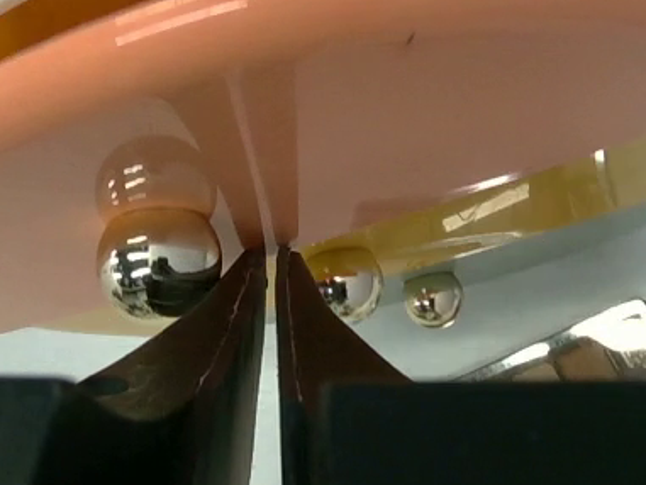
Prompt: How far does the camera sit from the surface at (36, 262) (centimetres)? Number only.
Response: 13.2

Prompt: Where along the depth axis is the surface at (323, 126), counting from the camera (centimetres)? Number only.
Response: 10.3

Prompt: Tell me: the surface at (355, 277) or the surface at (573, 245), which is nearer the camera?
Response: surface at (355, 277)

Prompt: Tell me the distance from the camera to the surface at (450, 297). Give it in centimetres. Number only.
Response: 29.9

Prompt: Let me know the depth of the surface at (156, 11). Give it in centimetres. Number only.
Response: 8.0

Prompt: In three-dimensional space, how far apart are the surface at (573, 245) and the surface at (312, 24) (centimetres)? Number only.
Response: 23.4

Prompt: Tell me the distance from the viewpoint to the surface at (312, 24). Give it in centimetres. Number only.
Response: 7.9

